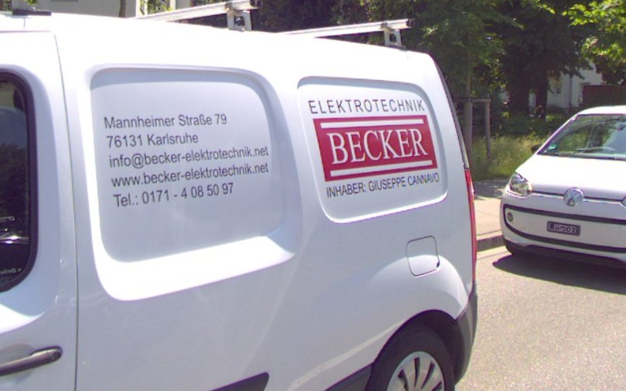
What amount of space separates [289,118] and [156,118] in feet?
1.92

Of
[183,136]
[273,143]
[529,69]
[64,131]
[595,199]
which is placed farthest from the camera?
[529,69]

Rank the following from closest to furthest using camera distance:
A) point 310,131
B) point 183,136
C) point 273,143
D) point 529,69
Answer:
point 183,136, point 273,143, point 310,131, point 529,69

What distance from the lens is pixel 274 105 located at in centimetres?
254

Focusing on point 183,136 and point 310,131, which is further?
point 310,131

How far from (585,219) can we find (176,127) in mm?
5305

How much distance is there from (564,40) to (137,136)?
26061 millimetres

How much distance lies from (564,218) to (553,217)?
92mm

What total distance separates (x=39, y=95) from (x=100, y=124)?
0.64 ft

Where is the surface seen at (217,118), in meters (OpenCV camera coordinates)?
(-0.31, -0.24, 2.34)

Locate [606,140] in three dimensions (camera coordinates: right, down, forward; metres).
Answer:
(3.22, -0.63, 8.64)

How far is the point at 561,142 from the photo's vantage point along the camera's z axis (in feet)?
25.5

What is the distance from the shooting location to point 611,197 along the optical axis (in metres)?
6.65

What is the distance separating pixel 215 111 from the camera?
2307 mm

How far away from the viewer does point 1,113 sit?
1826mm

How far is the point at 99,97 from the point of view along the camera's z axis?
2.00 metres

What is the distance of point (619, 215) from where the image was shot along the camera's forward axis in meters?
6.59

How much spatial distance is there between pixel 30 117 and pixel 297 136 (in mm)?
1011

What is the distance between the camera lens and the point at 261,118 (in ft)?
8.22

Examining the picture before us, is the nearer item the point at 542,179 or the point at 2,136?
the point at 2,136

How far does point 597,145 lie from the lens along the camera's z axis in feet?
28.0

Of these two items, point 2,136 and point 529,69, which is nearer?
point 2,136

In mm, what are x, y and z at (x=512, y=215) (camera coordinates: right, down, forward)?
(1836, 146, 7255)
